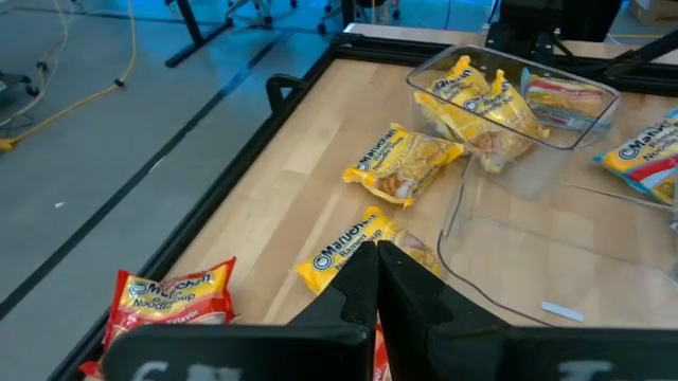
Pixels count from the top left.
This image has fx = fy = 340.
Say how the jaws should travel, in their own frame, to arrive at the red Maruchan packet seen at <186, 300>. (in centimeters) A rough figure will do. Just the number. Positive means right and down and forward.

[-17, +16, +19]

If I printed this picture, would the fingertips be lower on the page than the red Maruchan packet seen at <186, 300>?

no

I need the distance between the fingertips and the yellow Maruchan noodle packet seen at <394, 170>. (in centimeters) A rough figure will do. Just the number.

36

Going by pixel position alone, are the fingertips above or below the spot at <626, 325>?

above

